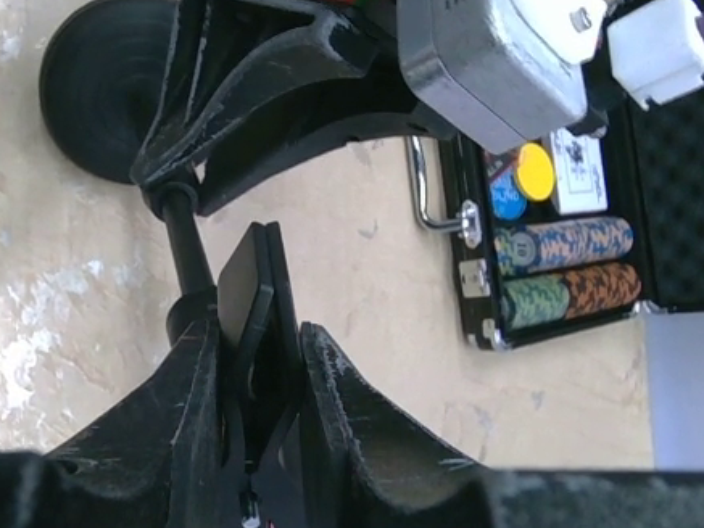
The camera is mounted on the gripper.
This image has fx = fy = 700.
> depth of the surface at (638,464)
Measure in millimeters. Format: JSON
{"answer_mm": 733}
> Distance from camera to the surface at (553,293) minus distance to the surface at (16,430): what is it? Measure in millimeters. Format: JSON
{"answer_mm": 232}
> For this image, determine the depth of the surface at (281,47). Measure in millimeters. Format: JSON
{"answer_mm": 208}
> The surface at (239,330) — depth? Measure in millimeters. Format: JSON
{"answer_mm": 122}
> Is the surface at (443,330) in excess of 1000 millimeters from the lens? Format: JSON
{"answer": false}
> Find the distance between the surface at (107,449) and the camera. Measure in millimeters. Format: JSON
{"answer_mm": 79}
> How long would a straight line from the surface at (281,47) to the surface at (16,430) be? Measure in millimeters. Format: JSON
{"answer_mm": 274}
